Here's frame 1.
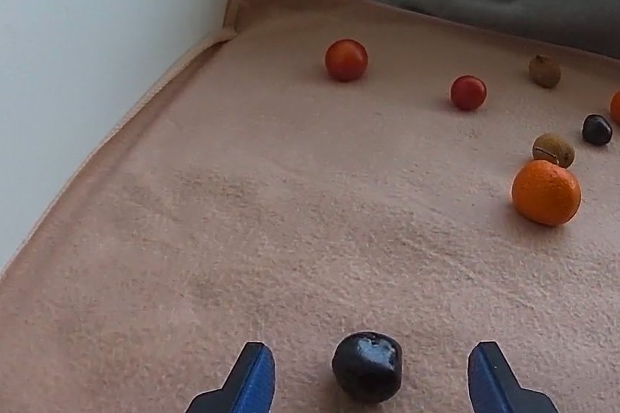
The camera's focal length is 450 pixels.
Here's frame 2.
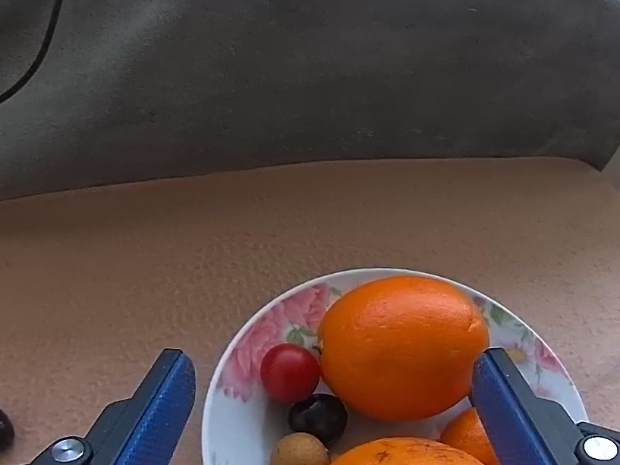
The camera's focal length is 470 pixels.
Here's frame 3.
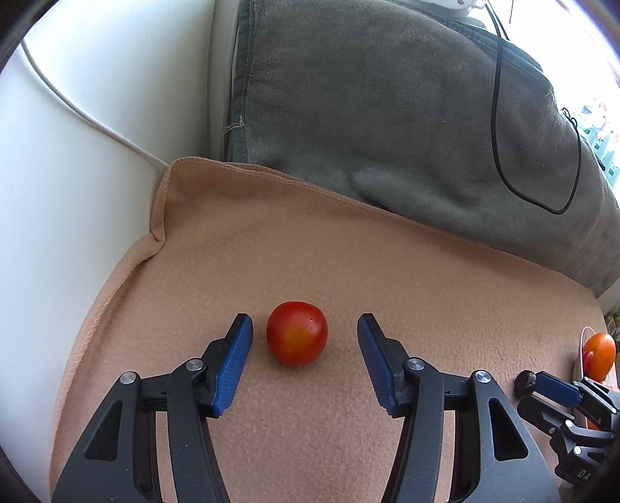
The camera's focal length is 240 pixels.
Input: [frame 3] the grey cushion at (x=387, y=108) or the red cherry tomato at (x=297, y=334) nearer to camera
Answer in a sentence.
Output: That's the red cherry tomato.
